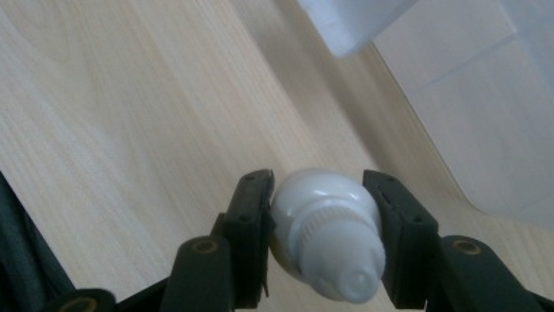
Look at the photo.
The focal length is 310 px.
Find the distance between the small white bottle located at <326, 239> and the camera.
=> 2.7 inches.
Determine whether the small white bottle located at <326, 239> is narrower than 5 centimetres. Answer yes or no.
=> Yes.
